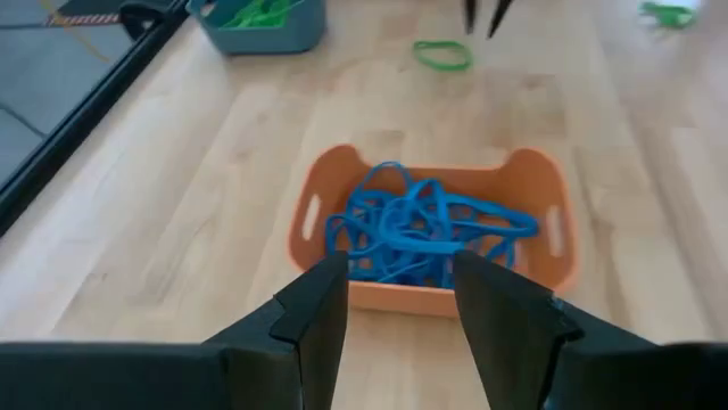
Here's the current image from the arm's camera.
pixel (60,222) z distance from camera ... 32.8 centimeters
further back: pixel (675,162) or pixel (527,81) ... pixel (527,81)
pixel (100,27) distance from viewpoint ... 265.7 centimeters
